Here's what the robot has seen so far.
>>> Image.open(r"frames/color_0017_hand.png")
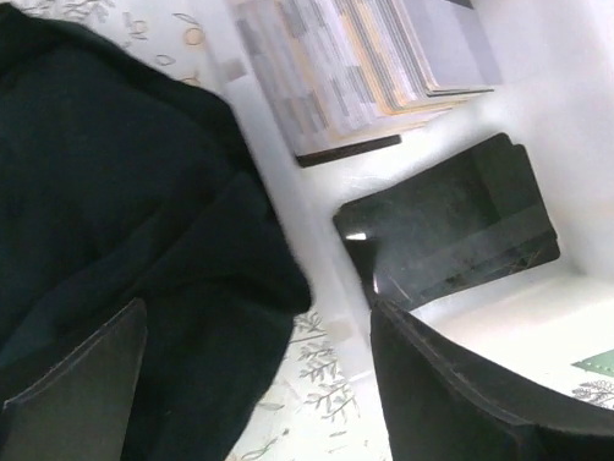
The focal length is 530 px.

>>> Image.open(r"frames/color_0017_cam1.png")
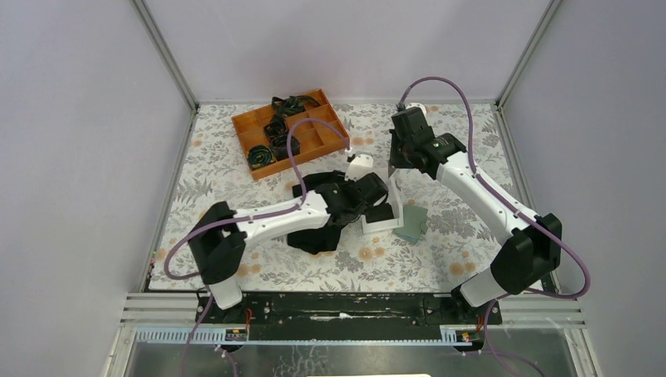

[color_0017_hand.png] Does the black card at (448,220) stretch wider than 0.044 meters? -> Yes
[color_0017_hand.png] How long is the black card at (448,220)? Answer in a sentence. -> The real-world length of the black card at (448,220) comes to approximately 0.087 meters.
